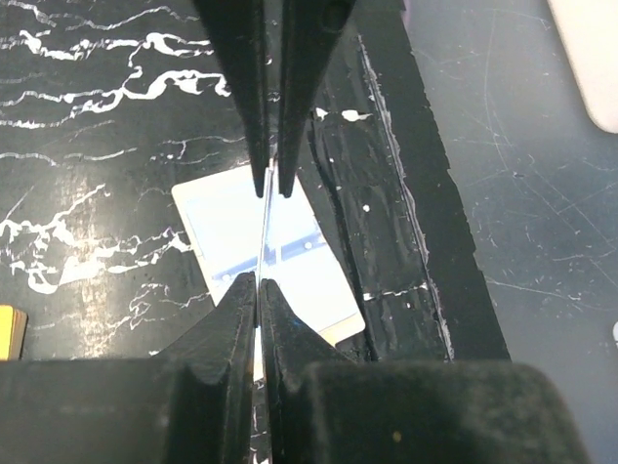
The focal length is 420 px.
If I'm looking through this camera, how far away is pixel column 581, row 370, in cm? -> 40.1 centimetres
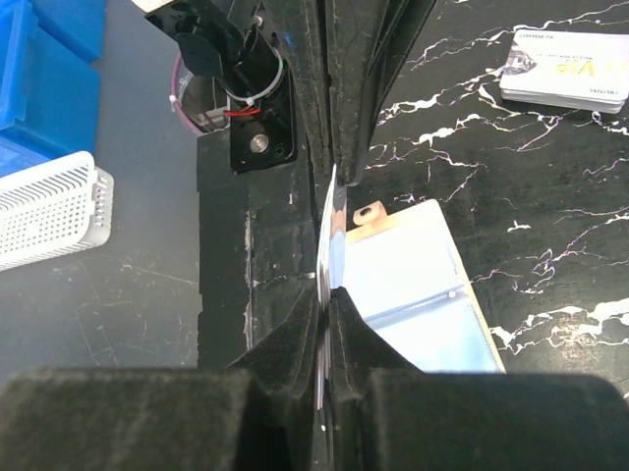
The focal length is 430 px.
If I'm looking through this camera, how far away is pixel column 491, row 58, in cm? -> 35.8 centimetres
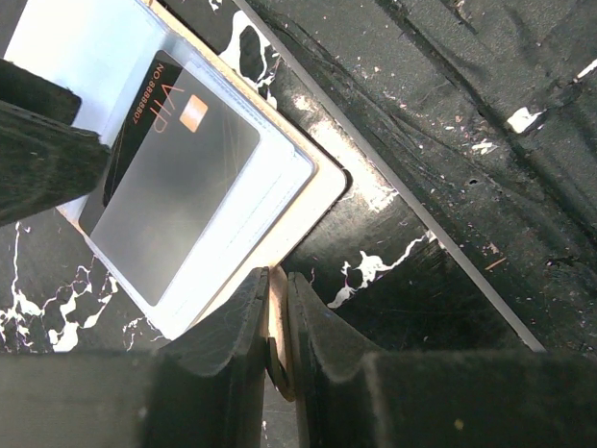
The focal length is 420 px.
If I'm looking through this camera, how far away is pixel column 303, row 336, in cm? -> 8.8 centimetres
